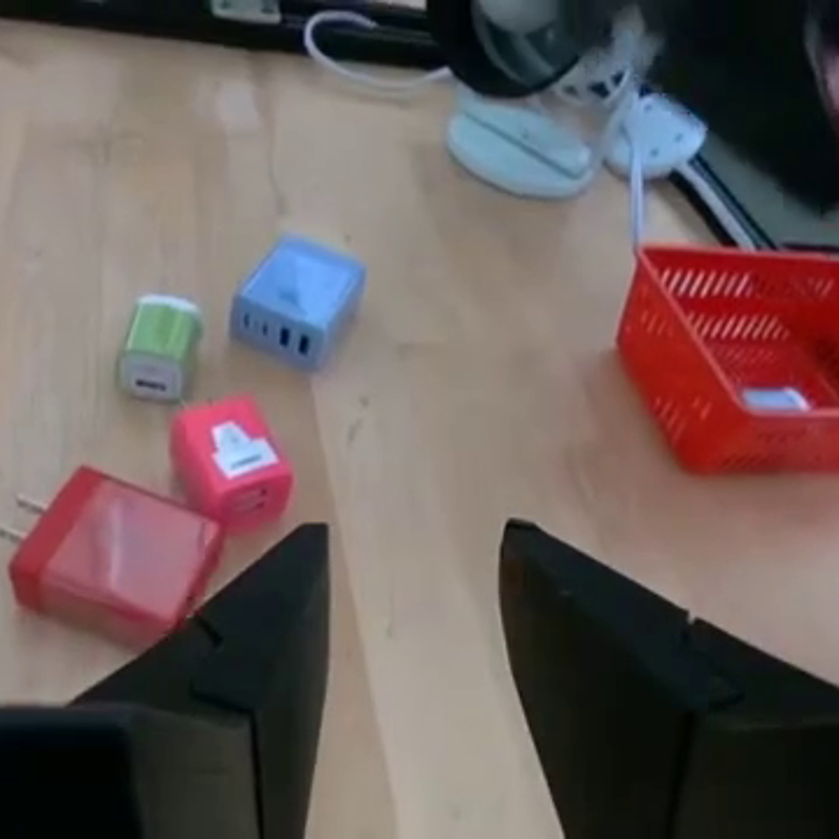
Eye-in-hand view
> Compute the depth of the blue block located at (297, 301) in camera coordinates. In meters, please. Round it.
Estimated at 0.33 meters.
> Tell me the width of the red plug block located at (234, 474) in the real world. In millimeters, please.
Probably around 36 millimeters.
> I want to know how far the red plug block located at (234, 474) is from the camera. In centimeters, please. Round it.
Depth: 26 centimeters.
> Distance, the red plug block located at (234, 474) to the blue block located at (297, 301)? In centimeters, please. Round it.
Close to 10 centimeters.
